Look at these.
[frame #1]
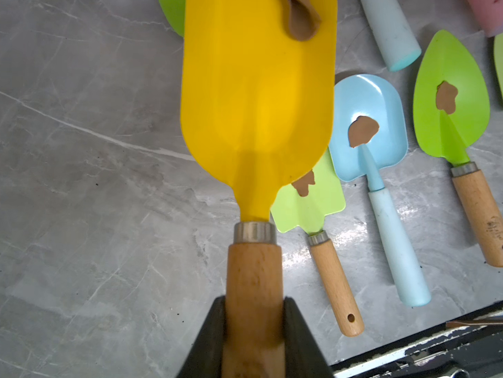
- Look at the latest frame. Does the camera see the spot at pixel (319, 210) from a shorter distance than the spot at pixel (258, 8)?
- No.
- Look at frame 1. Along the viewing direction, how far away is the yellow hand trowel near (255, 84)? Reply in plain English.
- Maybe 0.109 m.
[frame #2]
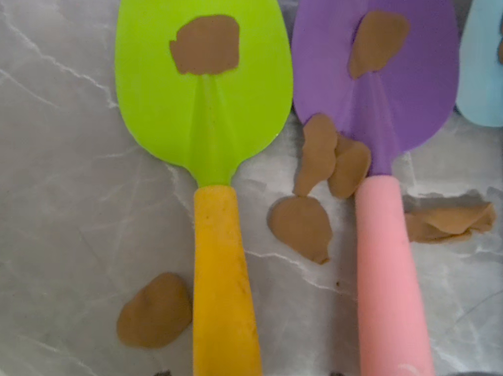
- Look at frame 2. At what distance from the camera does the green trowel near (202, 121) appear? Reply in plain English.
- 0.139 m or so.
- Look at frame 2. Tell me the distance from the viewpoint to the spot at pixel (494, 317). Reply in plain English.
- Close to 0.141 m.
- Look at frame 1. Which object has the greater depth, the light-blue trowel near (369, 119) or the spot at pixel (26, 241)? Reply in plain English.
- The spot at pixel (26, 241) is further.
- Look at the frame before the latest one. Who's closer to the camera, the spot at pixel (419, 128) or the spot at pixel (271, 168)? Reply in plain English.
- The spot at pixel (271, 168) is nearer the lens.
